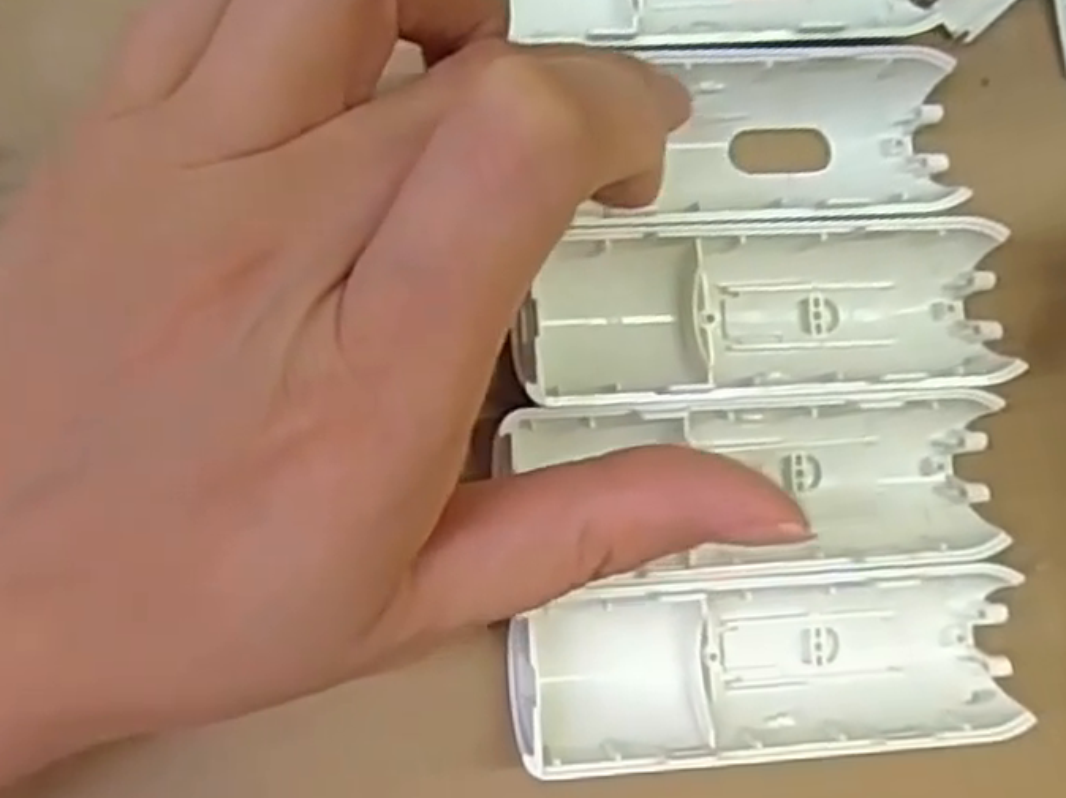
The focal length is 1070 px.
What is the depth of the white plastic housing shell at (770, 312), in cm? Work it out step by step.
Endpoints: (512, 347), (999, 324)
True size ≈ 9.4 cm
Apparent size = sqrt((999 - 512)^2 + (347 - 324)^2) = 488 px
Depth = focal length * true size / apparent size = 1070 * 9.4 / 488 = 20.6 cm
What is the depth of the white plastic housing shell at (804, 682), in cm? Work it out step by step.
Endpoints: (508, 702), (1003, 659)
True size ≈ 9.4 cm
Apparent size = sqrt((1003 - 508)^2 + (702 - 659)^2) = 497 px
Depth = focal length * true size / apparent size = 1070 * 9.4 / 497 = 20.2 cm
